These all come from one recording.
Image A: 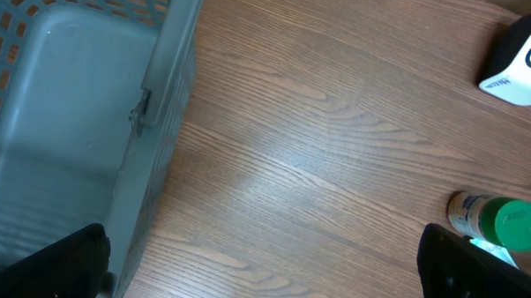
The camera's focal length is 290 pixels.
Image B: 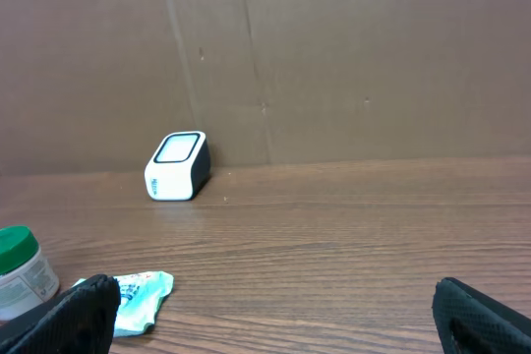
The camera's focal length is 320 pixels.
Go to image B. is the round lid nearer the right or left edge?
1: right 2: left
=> 2
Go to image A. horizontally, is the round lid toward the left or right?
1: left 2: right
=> 2
